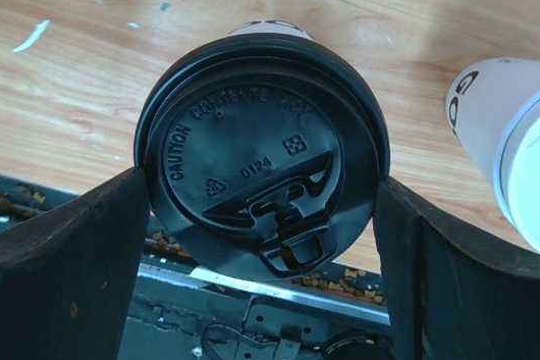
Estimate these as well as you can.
In reality, the black-lidded coffee cup is 8 centimetres wide.
Along the camera's viewing axis, the black-lidded coffee cup is 13 centimetres out.
